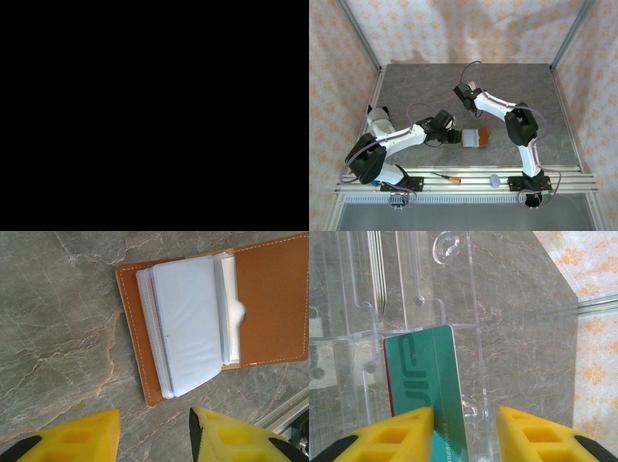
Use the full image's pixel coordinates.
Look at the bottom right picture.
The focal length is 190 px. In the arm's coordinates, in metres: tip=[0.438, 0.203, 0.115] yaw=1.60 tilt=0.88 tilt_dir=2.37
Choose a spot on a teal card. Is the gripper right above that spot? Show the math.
Teal card: at (427, 375)
Going straight down, the gripper lands at: (393, 394)
Error right in the picture ~ -0.015 m (measured parallel to the ground, though from here the point appears right of the landing spot)
Error up in the picture ~ 0.019 m
Picture right, in the arm's axes = (cos(yaw), sin(yaw)) = (cos(1.60), sin(1.60)) = (-0.029, 1.000)
Picture up, in the arm's axes = (-sin(yaw), cos(yaw)) = (-1.000, -0.029)
Move = error right * picture right + error up * picture up = -0.015 * (-0.029, 1.000) + 0.019 * (-1.000, -0.029) = (-0.019, -0.016) m
New position = tip + move = (0.438, 0.203) + (-0.019, -0.016) = (0.419, 0.187) m
Distance to move = sqrt((-0.019)**2 + (-0.016)**2) = 0.025 m
Lined up (within 0.02 m)? 0.025 >= 0.02, so no
